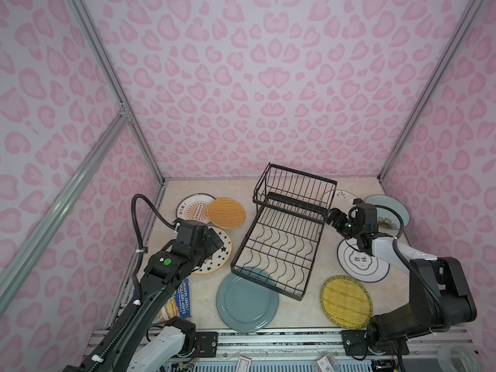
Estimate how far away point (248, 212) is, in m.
1.096
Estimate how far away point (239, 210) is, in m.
1.090
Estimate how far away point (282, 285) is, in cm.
85.3
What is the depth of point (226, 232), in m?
0.997
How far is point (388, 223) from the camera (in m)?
1.041
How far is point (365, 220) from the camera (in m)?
0.725
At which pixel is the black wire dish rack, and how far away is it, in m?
(278, 252), 0.933 m
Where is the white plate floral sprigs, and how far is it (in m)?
(341, 200), 0.889 m
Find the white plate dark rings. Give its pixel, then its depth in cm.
(363, 266), 91.4 cm
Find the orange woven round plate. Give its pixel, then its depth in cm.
(225, 213), 106.5 cm
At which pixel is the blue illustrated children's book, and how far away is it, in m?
(177, 304), 0.807 m
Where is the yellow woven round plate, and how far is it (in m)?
(347, 303), 0.826 m
